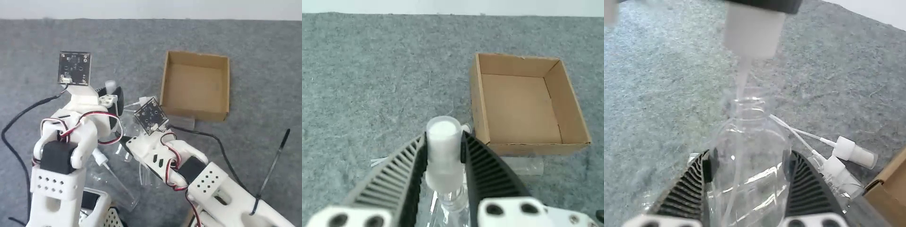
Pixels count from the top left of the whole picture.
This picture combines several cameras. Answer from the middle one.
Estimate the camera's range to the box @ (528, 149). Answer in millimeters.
I'd say 341 millimeters.
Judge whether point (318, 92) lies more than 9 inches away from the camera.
Yes.
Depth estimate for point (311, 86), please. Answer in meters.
It's roughly 0.385 meters from the lens.
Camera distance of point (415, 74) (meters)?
The depth is 0.428 meters.
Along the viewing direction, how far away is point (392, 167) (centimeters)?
Approximately 9.8 centimeters.
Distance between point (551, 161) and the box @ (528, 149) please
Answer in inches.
They're about 2.2 inches apart.
